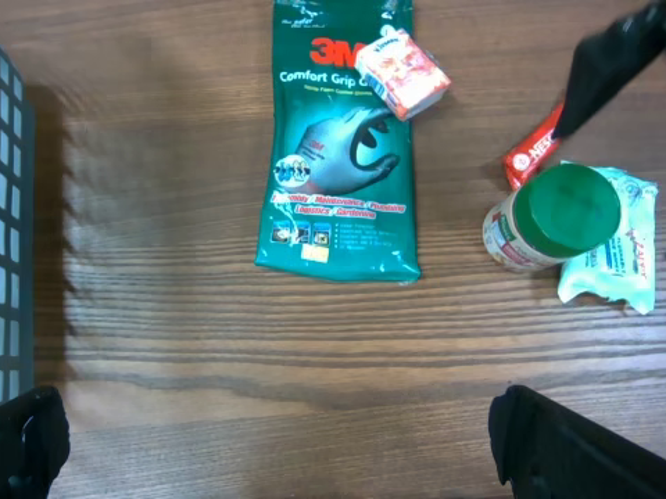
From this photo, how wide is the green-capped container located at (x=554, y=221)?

2.3 inches

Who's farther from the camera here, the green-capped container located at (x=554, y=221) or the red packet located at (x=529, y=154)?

The red packet

